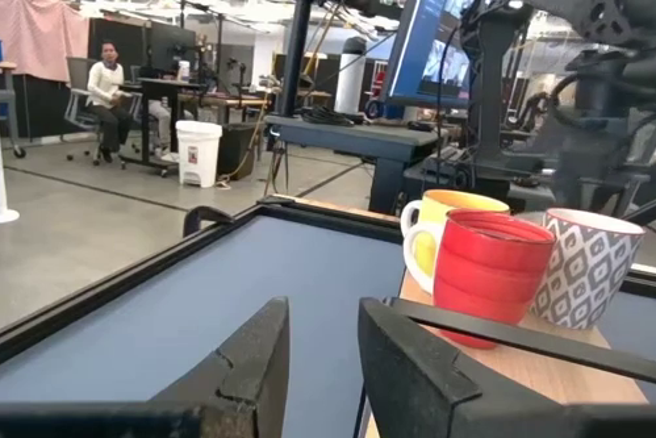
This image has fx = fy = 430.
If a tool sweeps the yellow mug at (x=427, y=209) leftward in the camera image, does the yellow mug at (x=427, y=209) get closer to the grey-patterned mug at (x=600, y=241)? No
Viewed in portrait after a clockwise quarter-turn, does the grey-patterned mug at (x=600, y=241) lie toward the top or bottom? Bottom
